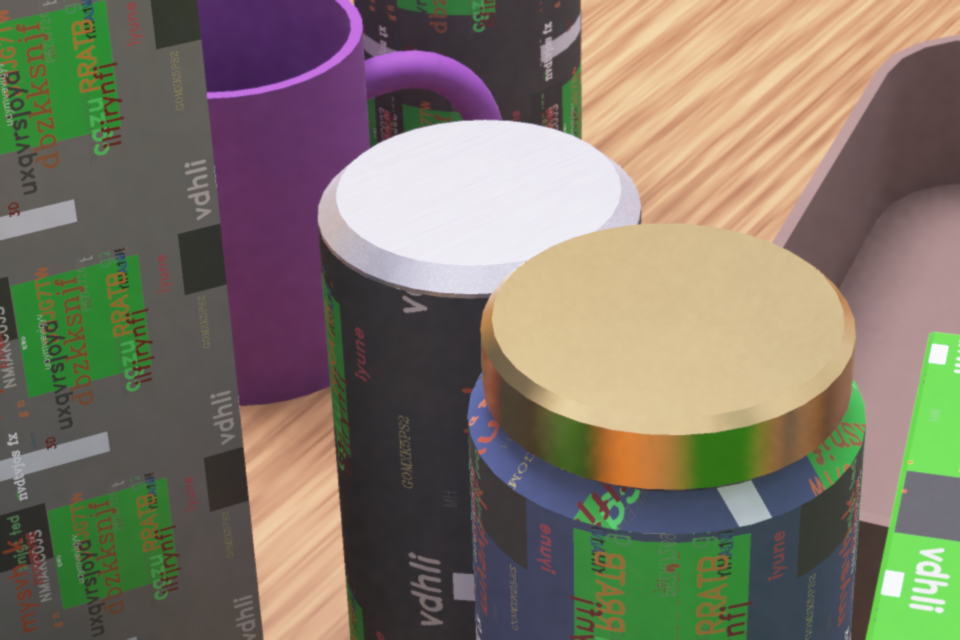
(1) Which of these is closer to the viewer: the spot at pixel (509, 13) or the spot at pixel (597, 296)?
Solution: spot at pixel (597, 296)
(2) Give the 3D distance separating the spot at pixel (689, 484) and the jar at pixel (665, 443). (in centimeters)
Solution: 0.9
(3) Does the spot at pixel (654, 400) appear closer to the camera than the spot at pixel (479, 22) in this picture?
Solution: Yes.
